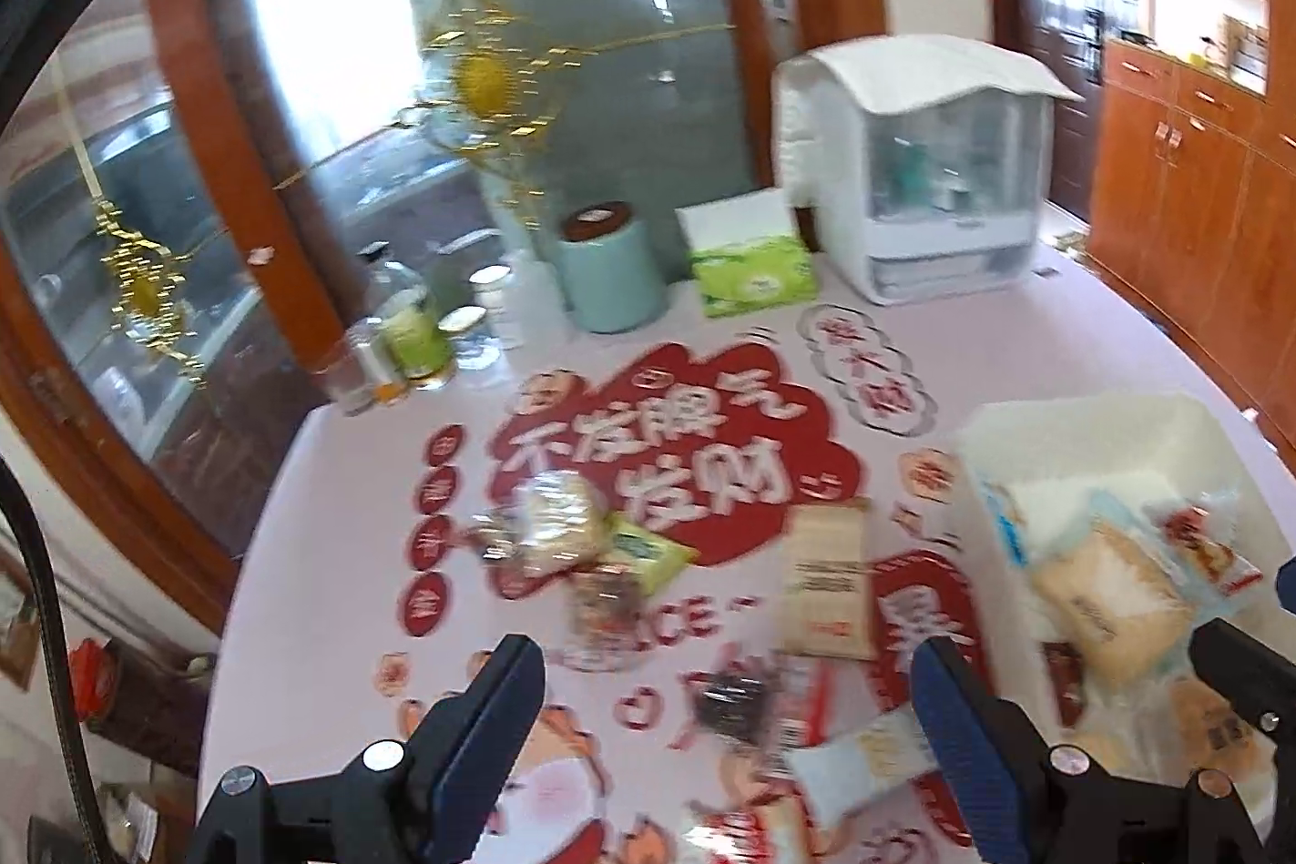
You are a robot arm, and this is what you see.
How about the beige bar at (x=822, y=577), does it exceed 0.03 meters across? Yes
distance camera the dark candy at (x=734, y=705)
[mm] Approximately 335 millimeters.
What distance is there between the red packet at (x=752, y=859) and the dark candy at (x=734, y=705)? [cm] 10.1 centimeters or so.
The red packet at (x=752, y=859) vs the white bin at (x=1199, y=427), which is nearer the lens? the red packet
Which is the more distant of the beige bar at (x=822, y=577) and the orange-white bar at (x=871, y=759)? The beige bar, by depth.
